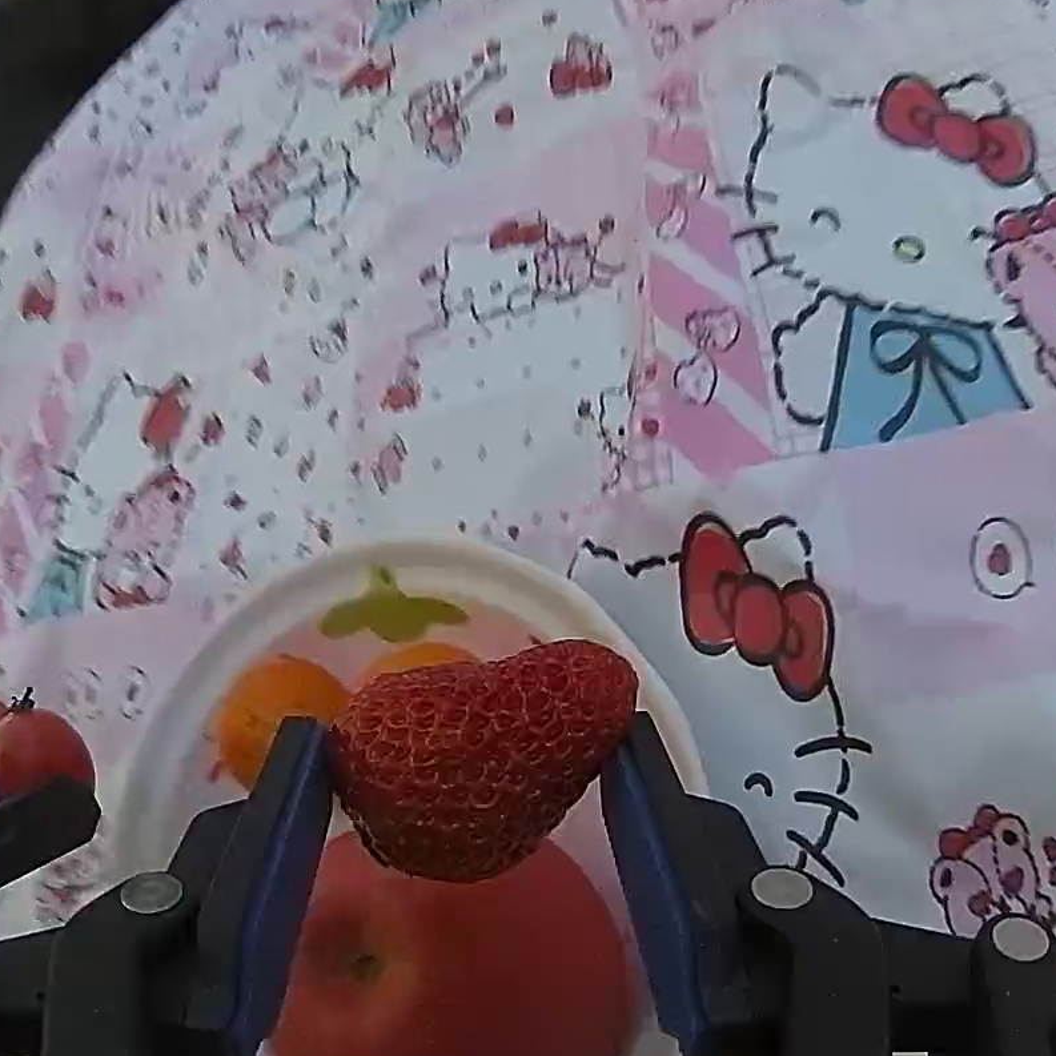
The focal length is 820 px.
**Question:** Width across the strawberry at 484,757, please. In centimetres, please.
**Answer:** about 4.2 centimetres

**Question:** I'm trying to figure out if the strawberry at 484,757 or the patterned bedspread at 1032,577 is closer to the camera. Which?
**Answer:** the strawberry

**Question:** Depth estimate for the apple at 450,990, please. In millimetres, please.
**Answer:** about 137 millimetres

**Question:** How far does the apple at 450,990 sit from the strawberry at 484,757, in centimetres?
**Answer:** about 6.3 centimetres

